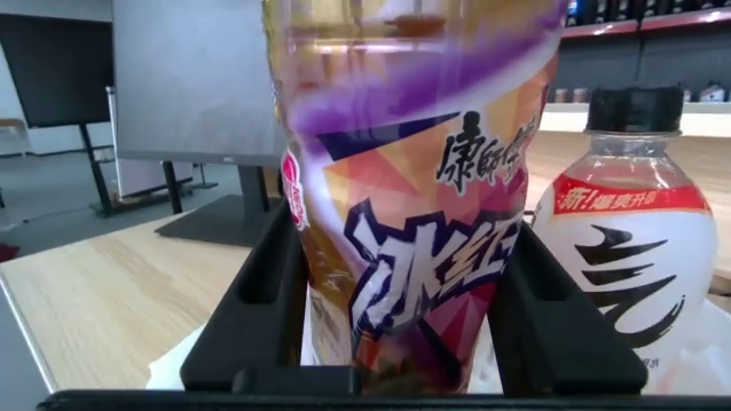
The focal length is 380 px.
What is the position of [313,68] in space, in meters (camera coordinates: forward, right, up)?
(0.066, -0.009, 0.024)

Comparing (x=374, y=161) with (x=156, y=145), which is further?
(x=156, y=145)

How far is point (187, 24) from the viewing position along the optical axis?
0.547m

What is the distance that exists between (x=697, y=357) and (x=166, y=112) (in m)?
0.646

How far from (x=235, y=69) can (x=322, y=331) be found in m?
0.522

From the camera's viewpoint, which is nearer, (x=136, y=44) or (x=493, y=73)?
(x=493, y=73)

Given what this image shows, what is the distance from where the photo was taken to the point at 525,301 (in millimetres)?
82

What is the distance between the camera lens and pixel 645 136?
126mm

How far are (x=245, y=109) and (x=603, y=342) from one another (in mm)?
542

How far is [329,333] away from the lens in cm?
9.7

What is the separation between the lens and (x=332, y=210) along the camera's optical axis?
0.248 feet

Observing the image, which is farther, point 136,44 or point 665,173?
point 136,44

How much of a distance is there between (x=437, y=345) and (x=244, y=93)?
524mm

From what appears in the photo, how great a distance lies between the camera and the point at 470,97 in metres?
0.064

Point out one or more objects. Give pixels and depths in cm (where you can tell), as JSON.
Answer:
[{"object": "pink-and-white drink bottle", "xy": [623, 268]}, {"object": "tea bottle", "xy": [413, 195], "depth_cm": 7.1}]

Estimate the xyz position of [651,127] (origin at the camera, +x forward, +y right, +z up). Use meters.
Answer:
(0.125, 0.095, 0.026)

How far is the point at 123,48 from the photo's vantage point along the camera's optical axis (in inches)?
23.02

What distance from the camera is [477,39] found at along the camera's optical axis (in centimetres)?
6.1
